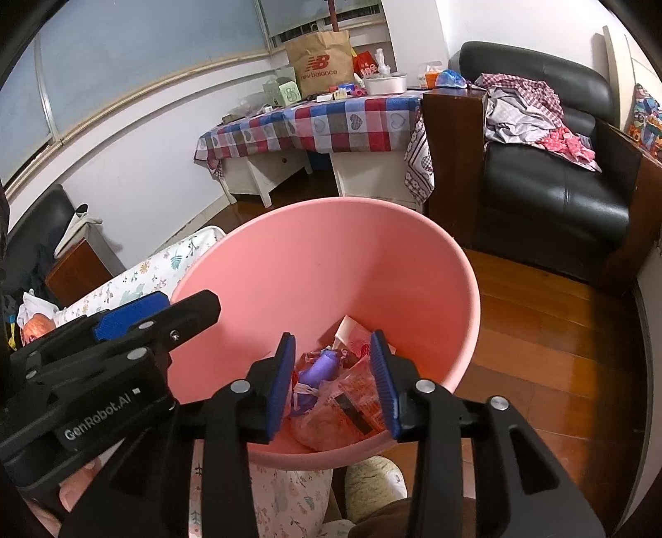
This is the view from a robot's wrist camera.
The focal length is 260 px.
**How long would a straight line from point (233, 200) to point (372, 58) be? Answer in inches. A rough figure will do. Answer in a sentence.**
The real-world distance between point (233, 200) and point (372, 58) is approximately 51 inches.

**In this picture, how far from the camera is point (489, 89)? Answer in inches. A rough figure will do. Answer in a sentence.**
The camera sees point (489, 89) at a depth of 26 inches.

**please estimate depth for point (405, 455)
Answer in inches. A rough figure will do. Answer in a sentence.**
The estimated depth of point (405, 455) from the camera is 18 inches.

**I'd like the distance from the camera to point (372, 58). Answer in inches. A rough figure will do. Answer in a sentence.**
The depth at point (372, 58) is 43 inches.

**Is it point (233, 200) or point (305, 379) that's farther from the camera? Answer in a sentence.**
Between point (233, 200) and point (305, 379), the one lying at greater depth is point (233, 200).

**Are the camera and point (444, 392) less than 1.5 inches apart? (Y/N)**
N

